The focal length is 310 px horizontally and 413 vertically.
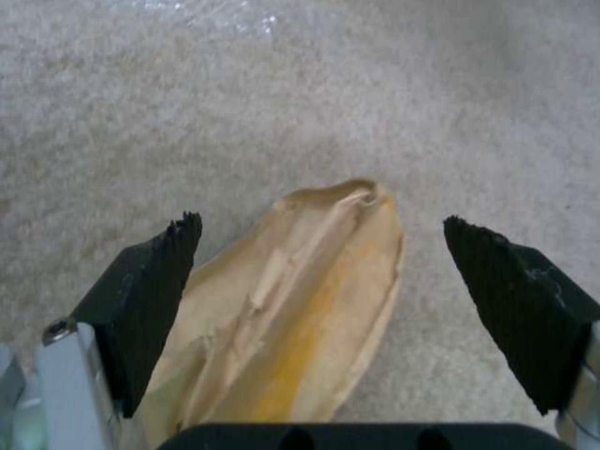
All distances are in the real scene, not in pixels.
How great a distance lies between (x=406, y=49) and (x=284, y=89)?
0.167 meters

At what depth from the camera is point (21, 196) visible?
0.187m

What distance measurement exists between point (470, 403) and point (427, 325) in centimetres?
5.0

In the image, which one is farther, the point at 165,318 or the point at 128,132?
the point at 128,132

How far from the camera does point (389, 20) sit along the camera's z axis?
1.192 ft

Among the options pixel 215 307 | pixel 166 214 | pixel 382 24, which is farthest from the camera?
pixel 382 24

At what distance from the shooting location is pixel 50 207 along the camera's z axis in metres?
0.190

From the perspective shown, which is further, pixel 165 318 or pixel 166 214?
pixel 166 214

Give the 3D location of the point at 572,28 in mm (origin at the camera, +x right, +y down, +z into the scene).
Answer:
(447, -245, 505)

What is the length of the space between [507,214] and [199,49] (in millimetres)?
318

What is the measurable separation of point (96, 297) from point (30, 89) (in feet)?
0.700

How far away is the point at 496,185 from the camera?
316mm

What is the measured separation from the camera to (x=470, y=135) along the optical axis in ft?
1.092

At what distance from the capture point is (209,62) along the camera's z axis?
265 mm

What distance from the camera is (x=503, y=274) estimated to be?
9.3 centimetres

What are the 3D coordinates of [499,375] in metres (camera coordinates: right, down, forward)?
(0.156, 0.089, 0.240)

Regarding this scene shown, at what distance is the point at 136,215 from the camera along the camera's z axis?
203mm
